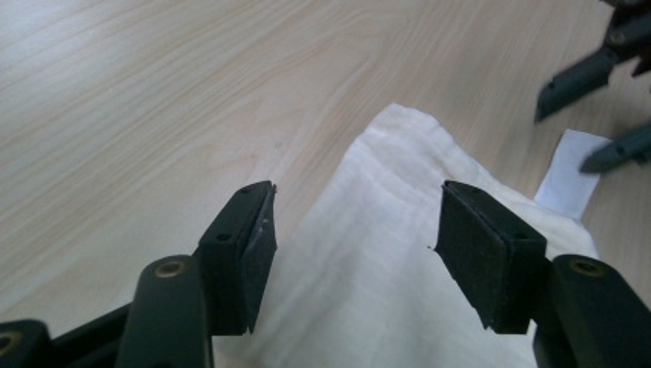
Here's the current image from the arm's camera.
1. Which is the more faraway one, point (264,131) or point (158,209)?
point (264,131)
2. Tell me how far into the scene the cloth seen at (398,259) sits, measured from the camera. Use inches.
6.5
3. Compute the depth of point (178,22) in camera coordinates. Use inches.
8.0
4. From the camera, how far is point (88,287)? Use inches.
5.1
